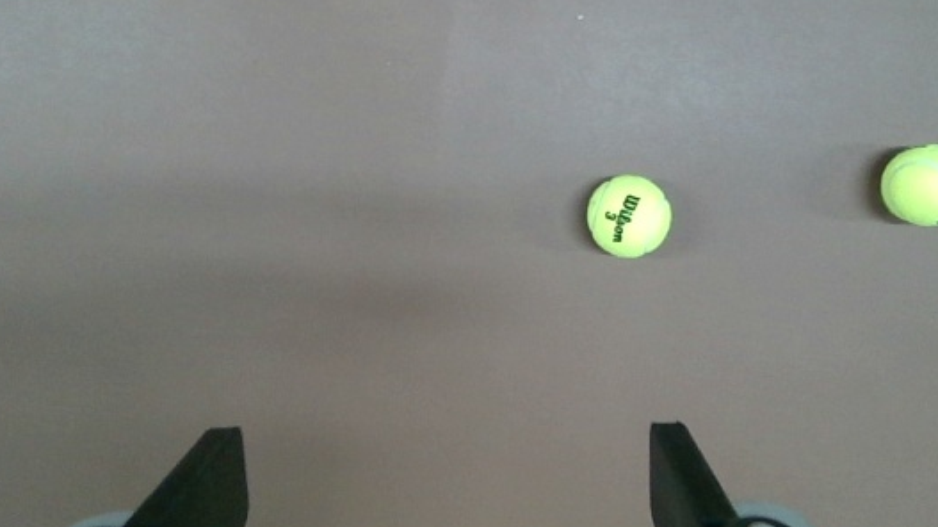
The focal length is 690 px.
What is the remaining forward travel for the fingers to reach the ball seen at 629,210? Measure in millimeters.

390 millimeters

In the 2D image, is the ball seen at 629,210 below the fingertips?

no

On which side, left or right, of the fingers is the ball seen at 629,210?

right

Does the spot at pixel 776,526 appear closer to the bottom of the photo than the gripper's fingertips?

yes

